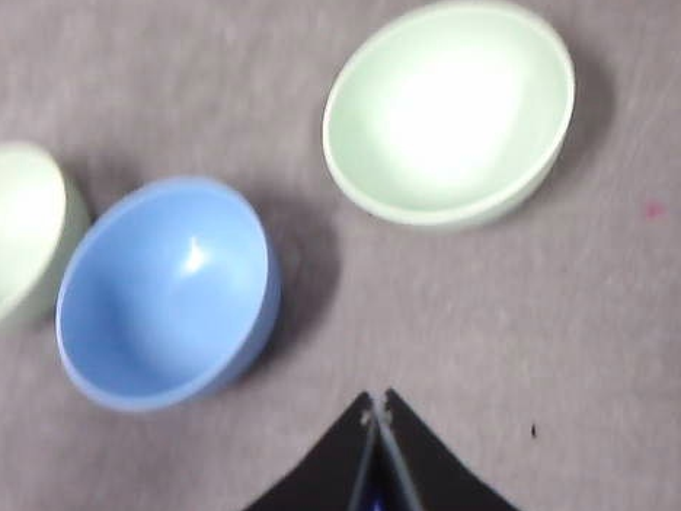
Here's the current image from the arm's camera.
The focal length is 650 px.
**Length of the straight line joining the blue bowl at (168, 291) and the surface at (632, 486)? Use cm.**
29.8cm.

**The blue bowl at (168, 291) is how far from the camera? Use cm.**
43.8cm.

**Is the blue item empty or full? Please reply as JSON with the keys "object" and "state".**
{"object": "blue bowl", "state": "empty"}

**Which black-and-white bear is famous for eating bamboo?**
The giant panda

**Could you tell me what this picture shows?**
A slightly blurry view from above shows a blue bowl and two pale green bowls on a greyish cloth-like surface, with the dark tip of a gripper at the bottom edge.

**How much farther from the camera is the surface at (31, 235) than the surface at (547, 409)? Use cm.**
17.5cm.

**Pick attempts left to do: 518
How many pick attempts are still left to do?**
There are 518 pick attempts left to do.

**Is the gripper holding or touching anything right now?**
No, nothing

**Where along the depth axis is the surface at (488, 457), counting from the camera? Use cm.**
32.4cm.

